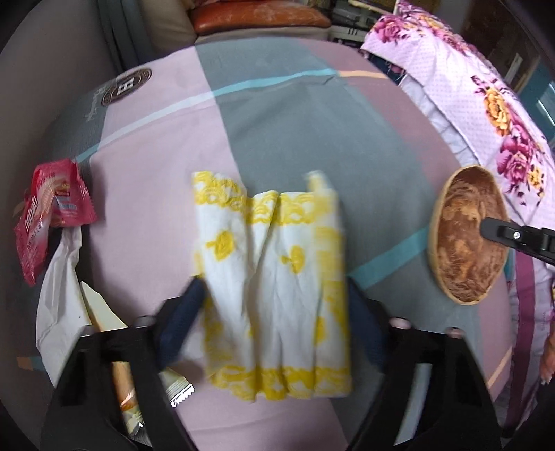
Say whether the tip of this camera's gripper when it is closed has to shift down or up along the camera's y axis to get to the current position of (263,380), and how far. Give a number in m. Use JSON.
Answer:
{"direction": "down", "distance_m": 0.049}

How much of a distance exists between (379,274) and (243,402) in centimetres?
11.9

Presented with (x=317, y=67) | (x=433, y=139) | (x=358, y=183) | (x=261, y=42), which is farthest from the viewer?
(x=261, y=42)

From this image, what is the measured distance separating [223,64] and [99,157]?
18.1 centimetres

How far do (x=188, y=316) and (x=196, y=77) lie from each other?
24.8 cm

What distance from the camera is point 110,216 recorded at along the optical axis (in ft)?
0.433

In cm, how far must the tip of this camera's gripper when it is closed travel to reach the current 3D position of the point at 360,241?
6.4

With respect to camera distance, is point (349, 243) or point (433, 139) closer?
point (349, 243)

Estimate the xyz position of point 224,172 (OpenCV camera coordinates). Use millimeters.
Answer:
(-34, -38, 148)

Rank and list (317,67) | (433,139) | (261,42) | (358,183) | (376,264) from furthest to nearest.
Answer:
(261,42)
(317,67)
(433,139)
(358,183)
(376,264)

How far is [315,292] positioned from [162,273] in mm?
93

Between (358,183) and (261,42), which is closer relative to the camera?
(358,183)

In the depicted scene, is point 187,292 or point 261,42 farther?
point 261,42

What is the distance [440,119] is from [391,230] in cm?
53.0

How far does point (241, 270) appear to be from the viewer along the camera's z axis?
0.105 meters

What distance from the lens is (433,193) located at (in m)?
0.151

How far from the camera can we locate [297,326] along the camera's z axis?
0.334 ft

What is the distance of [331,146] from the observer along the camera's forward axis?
0.525 feet

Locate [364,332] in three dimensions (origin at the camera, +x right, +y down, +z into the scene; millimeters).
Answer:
(41, 47, 79)

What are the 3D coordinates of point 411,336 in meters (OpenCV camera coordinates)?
(0.054, 0.042, 0.061)

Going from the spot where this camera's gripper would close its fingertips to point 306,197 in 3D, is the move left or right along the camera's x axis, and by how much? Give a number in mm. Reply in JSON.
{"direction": "right", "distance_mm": 21}

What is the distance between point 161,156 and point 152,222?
0.058 metres

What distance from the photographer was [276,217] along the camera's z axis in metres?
0.122

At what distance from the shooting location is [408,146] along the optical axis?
0.551ft

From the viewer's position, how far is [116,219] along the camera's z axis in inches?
5.18

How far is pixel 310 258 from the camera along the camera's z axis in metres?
0.110

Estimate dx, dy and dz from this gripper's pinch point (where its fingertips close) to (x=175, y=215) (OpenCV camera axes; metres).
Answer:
(-0.065, -0.042, 0.004)
